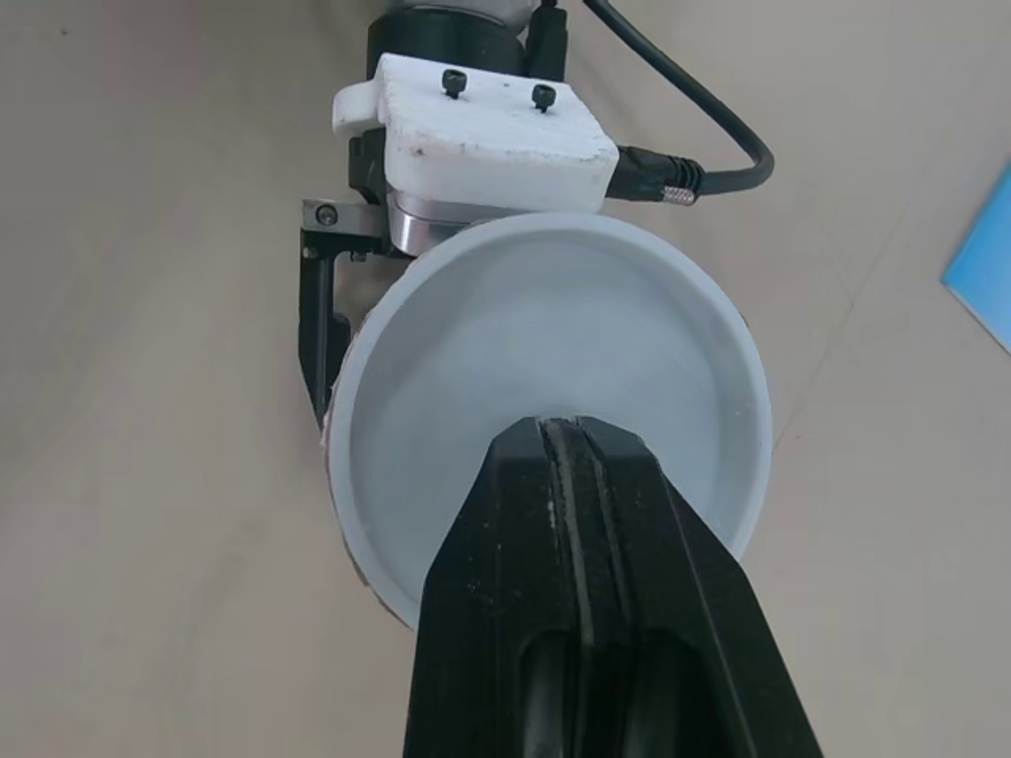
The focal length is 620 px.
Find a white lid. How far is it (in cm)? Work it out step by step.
Pixel: (539, 315)
Endpoints: (329, 450), (759, 358)
Span in pixels = sqrt((759 - 329)**2 + (450 - 358)**2) = 440 px
True span ~ 7.0 cm
Distance from the camera = focal length * true span / span in pixels = 620 * 7.0 / 440 = 9.9 cm
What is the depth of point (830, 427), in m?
0.275
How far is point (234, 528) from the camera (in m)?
0.206
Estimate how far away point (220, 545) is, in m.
0.205
